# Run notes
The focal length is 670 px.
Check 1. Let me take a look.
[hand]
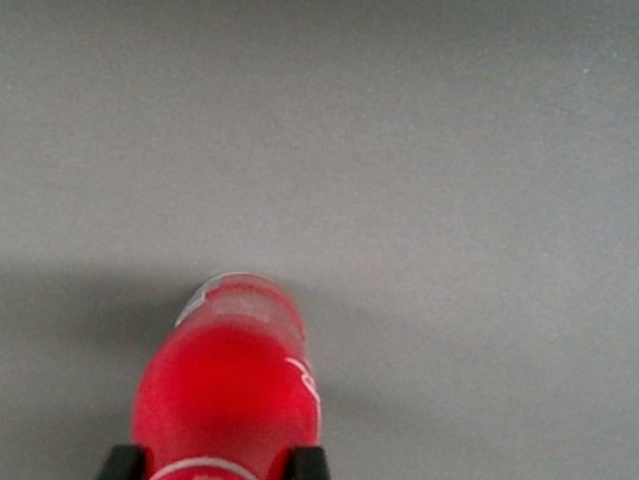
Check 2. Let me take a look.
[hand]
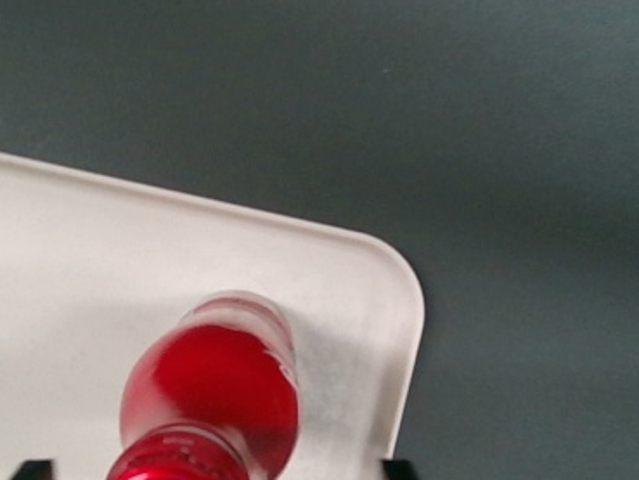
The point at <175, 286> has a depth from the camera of 291 mm.
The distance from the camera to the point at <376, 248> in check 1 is 287 mm.
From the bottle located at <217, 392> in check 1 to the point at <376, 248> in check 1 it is 149 mm.
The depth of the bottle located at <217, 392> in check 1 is 149 mm.
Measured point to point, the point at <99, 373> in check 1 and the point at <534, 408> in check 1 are 189 mm apart.
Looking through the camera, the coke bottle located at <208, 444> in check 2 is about 129 mm away.
